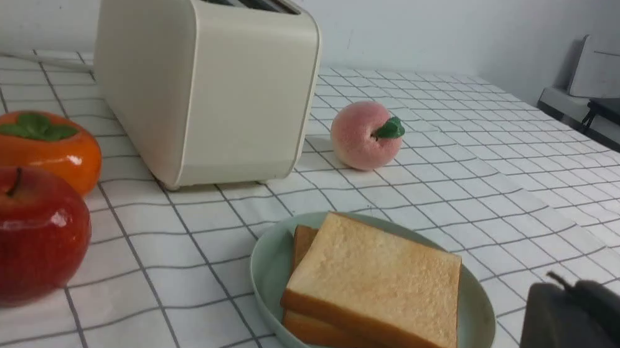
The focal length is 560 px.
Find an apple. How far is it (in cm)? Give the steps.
Pixel: (17, 215)
Endpoints: (17, 167), (17, 305)
Size in pixels = 305 − 167 = 138 px
Physical size ≈ 7.8 cm
Distance = focal length × physical size / size in pixels = 560 × 7.8 / 138 = 31.7 cm
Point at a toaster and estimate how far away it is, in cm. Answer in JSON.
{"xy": [208, 50], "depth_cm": 41.0}
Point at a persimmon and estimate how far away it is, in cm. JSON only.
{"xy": [28, 138], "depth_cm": 38.6}
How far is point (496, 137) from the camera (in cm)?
84.4
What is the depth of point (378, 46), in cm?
98.1
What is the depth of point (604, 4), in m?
1.245
